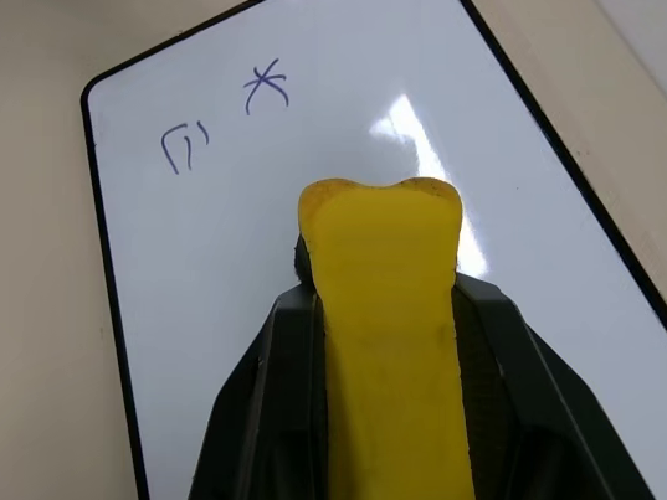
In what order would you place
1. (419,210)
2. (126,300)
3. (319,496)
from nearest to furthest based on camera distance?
(319,496) < (419,210) < (126,300)

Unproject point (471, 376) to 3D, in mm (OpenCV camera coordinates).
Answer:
(22, 20, 79)

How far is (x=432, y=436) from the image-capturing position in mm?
80

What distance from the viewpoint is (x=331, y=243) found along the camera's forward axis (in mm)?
90

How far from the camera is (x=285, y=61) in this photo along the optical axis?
234 millimetres

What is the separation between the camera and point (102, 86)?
0.25 metres

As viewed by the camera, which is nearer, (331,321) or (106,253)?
(331,321)

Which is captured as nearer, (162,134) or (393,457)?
(393,457)

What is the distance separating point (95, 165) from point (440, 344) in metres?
0.21

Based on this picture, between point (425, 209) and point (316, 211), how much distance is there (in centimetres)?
2.1

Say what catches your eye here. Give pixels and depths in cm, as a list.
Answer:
- eraser (385,324): 8.5 cm

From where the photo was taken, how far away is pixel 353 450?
80mm

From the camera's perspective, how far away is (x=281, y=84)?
232mm

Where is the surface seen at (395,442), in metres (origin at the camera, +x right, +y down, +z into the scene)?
(0.010, 0.031, 0.080)

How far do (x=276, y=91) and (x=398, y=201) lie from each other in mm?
158

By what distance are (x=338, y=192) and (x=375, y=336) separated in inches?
1.16

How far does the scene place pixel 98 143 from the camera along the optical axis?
0.802 ft

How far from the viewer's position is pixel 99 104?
25.0cm
